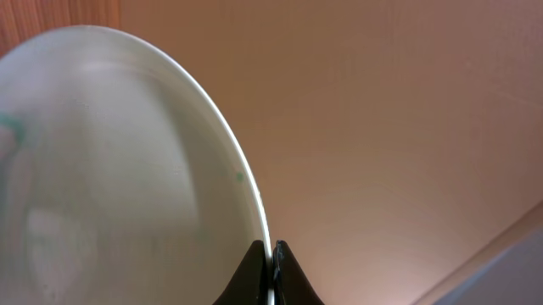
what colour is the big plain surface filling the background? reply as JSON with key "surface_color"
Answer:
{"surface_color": "tan"}
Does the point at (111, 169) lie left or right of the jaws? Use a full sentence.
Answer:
With respect to the fingers, the point at (111, 169) is located on the left.
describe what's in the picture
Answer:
A close-up of a large, pale, smooth, glossy object with a curved rim on the left, in front of a plain tan surface, with a dark gripper tip at the bottom edge.
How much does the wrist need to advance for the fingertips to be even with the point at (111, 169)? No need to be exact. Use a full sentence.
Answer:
The gripper's remaining advance to be level with the point at (111, 169) is 0.04 meters.
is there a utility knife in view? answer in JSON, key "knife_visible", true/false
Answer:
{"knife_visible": false}
